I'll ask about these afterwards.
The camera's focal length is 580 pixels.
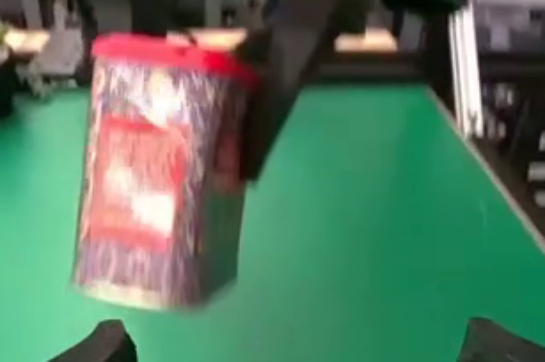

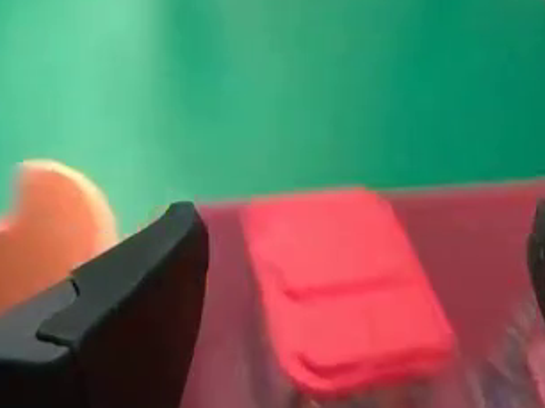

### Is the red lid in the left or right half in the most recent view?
Right

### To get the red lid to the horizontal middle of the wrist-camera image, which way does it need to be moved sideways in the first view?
Right

